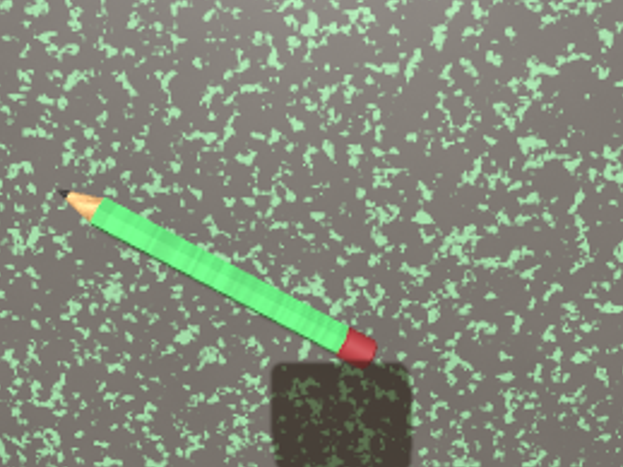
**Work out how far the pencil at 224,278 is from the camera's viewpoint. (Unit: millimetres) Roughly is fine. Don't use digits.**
Two hundred ten millimetres

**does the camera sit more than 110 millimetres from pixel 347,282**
Yes

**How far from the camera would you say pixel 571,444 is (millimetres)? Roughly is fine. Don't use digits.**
Two hundred thirty-five millimetres

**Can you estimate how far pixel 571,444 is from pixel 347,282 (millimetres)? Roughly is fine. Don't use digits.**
Eighty-nine millimetres

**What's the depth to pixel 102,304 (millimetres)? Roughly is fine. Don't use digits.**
Two hundred twenty-three millimetres

